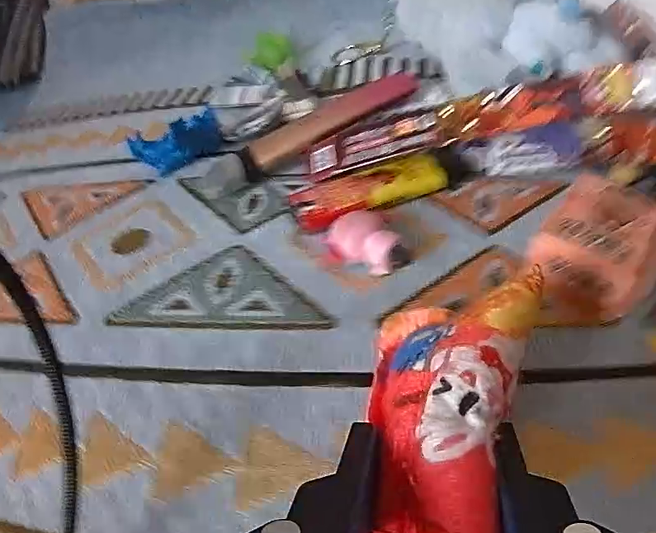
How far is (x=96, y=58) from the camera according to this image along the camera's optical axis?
1.085ft

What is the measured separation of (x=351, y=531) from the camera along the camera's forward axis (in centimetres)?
7.8

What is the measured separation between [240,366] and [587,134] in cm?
17.5

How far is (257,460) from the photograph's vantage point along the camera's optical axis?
0.13 meters

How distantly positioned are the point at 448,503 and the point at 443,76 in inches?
9.26

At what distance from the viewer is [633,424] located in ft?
0.43

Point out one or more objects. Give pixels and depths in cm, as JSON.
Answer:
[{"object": "blue patterned woven mat", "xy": [171, 386], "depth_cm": 15.4}, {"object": "red printed snack packet", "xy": [443, 427], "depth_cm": 10.1}]

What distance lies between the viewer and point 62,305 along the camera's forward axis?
18.2 centimetres

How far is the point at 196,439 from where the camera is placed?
0.460 ft

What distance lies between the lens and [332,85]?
0.28 m

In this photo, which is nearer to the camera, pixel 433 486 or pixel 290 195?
pixel 433 486

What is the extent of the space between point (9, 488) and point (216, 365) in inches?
3.31

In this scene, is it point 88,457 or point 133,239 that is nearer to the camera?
point 88,457

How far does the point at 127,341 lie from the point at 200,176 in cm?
9.5

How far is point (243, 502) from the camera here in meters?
0.13

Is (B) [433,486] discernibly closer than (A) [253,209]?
Yes

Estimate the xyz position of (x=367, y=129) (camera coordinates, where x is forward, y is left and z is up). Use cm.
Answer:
(21.3, -1.6, 5.9)

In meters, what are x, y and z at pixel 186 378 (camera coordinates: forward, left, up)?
(0.156, 0.046, -0.034)
